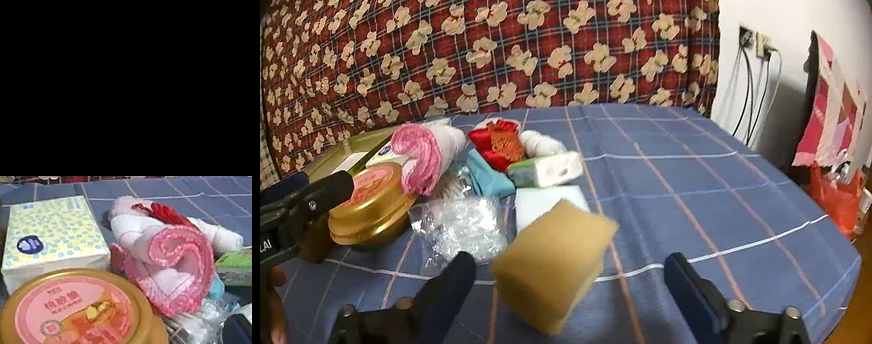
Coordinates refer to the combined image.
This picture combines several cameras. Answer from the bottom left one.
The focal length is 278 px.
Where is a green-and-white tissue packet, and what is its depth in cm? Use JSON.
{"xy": [251, 265], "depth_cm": 23.7}
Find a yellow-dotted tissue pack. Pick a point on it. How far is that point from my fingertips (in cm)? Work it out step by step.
Where the fingertips would meet: pixel (105, 309), depth ≈ 13.1 cm
Yellow-dotted tissue pack: pixel (53, 240), depth ≈ 24.3 cm
Ahead = object depth − fingertip depth = 24.3 − 13.1 = 11.2 cm
Right of the fingertips ≈ -4.6 cm
Down from the fingertips ≈ -3.2 cm
Distance = √(ahead² + right² + down²) = √(11.2² + (-4.6)² + (-3.2)²) = 12.5 cm
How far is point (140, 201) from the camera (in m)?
0.386
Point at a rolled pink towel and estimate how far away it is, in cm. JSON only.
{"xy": [169, 263], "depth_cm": 17.8}
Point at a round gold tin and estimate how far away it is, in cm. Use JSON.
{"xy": [78, 336], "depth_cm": 15.3}
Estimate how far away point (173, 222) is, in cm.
28.1
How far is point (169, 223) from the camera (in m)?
0.288
